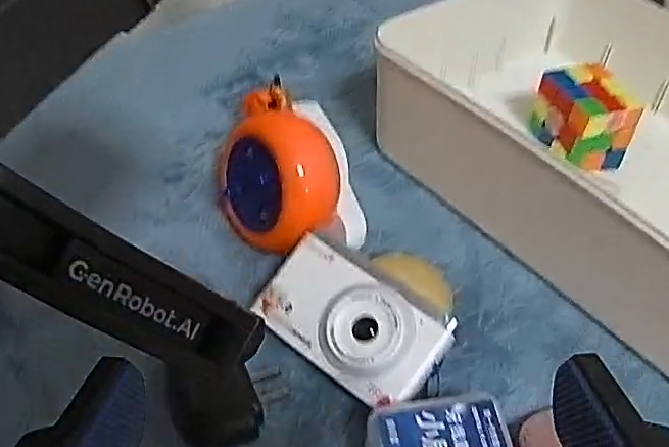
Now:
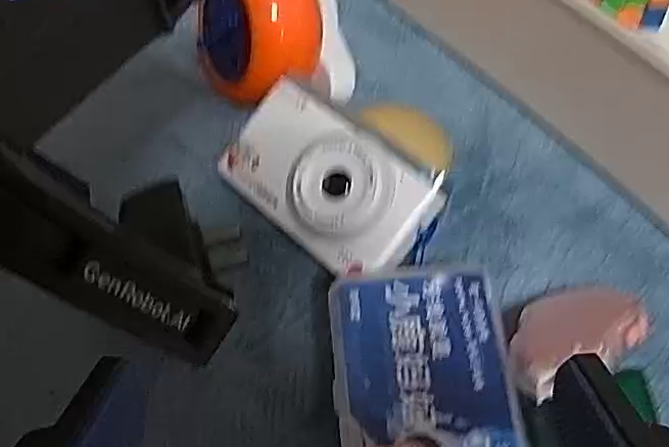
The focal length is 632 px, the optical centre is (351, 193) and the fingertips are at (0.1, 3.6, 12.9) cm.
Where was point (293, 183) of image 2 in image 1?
[326, 327]
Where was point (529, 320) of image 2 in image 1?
[529, 433]
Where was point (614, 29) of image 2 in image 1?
[580, 176]
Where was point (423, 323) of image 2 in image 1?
[449, 444]
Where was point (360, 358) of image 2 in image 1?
out of view
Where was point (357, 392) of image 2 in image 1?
out of view
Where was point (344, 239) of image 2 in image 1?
[372, 376]
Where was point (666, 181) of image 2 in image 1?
[633, 311]
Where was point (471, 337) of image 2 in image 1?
out of view
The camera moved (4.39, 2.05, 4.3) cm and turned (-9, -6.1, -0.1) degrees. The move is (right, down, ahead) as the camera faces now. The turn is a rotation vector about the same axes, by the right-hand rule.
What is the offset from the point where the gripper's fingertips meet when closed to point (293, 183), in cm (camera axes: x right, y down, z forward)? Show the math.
Same point in image 1: (326, 327)
Lens distortion: small
Corrected for the turn = (326, 327) rotated by (9, 6.1, 0.1) degrees = (393, 226)
Shift in x = 393 − 293 = 100 px
Pixels from centre = 393 − 351 = 42 px
Depth = (focal length × move right − pixels from centre × move ahead) ÷ shift = (632 × 4.39 − 42 × 4.3) ÷ 100 = (2774.48 − 180.6) ÷ 100 = 2593.88 ÷ 100 = 25.9 cm
Right of the camera = (x − centre x) × depth ÷ focal length = (293 − 351) × 25.9 ÷ 632 = -2.4 cm
Down from the camera = (y − centre y) × depth ÷ focal length = (183 − 193) × 25.9 ÷ 632 = -0.4 cm
Offset = (right, down, depth) − fingertips = (-2.4, -0.4, 25.9) − (0.1, 3.6, 12.9) = (-2.5, -4.0, 13.0) cm
Between the fingers? no
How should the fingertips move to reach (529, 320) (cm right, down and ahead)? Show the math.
Same point in image 1: (529, 433)
Lens distortion: too large to triangulate
Depth by eye ≈ 21.8 cm
Right of the camera ≈ 6.4 cm
Down from the camera ≈ 4.6 cm
Offset = (right, down, depth) − fingertips = (6.4, 4.6, 21.8) − (0.1, 3.6, 12.9) = (6.3, 1.0, 8.9) cm
Between the fingers? no
